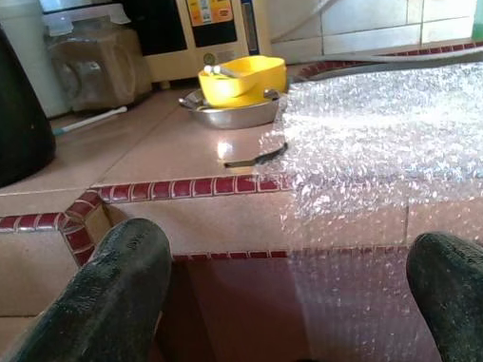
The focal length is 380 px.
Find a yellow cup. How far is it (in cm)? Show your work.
Pixel: (259, 72)
Endpoints: (203, 90), (286, 73)
Apparent size = sqrt((286 - 203)**2 + (90 - 73)**2) = 85 px
Actual size ~ 10.3 cm
Distance = focal length * actual size / apparent size = 380 * 10.3 / 85 = 46.0 cm
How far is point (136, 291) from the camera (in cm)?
7.7
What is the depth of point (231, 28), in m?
0.62
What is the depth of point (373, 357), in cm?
46.5
